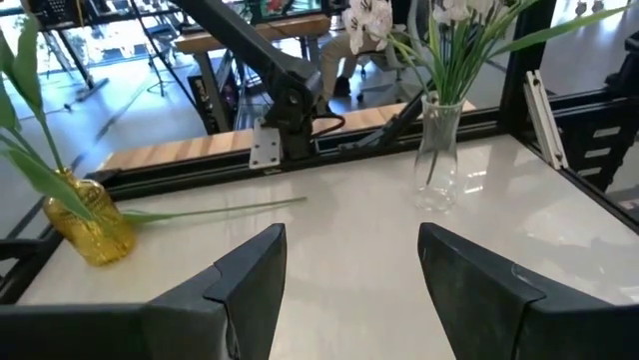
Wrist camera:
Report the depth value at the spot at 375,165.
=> 20.3in.
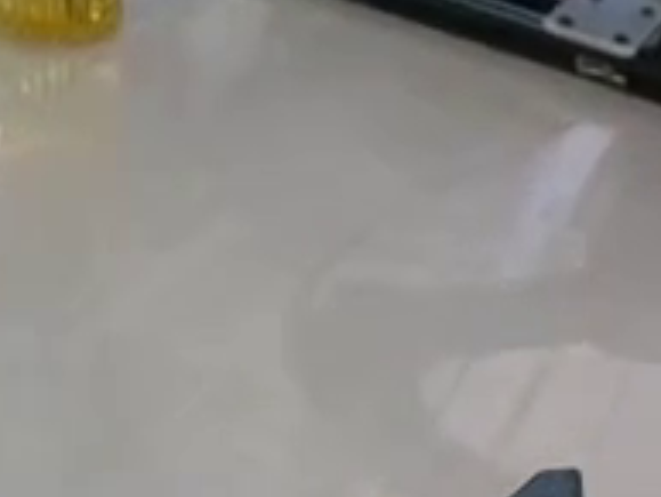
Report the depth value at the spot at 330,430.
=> 12.6in.
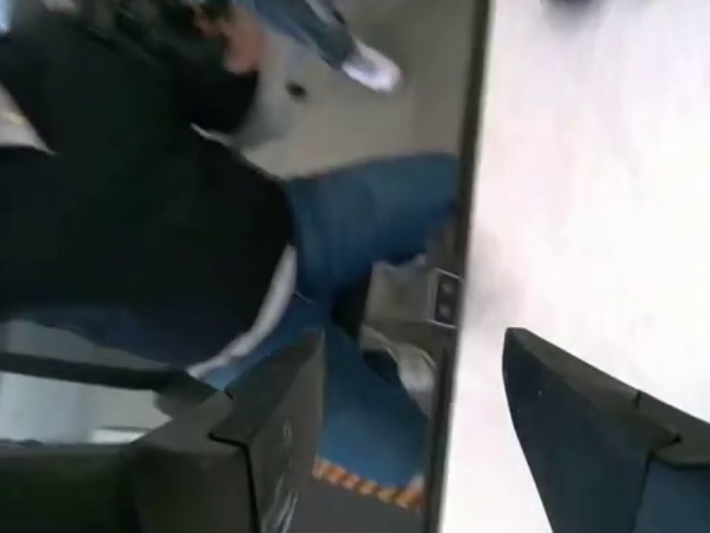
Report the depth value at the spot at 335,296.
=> 22.8in.
